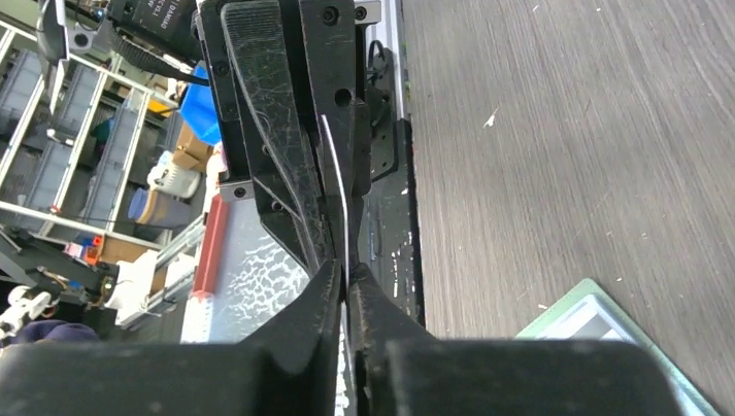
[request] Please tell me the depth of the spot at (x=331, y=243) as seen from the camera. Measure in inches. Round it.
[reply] 7 in
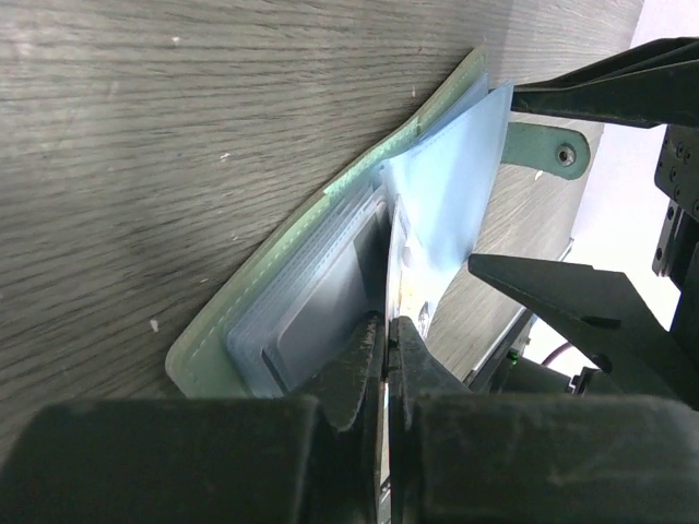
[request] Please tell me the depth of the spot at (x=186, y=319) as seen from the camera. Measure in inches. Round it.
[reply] 4 in
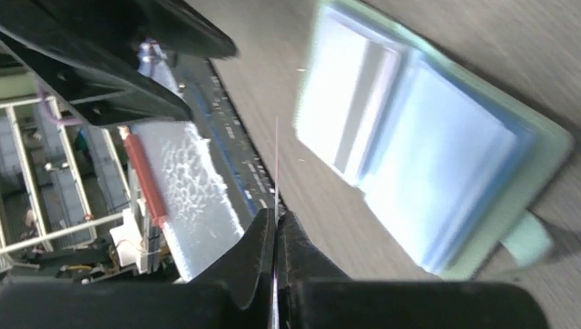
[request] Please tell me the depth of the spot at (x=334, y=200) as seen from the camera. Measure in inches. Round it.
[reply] 11 in
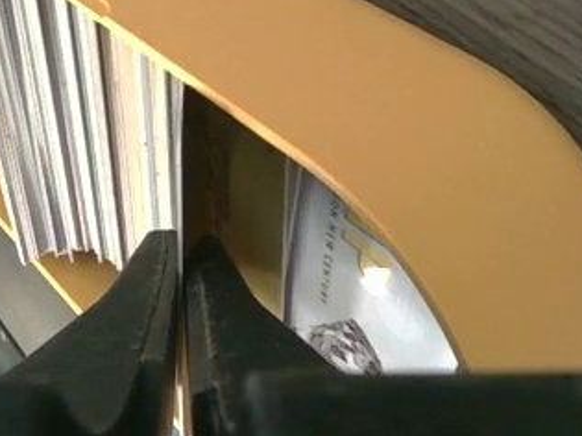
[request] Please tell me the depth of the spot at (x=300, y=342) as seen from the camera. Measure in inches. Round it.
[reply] 4 in
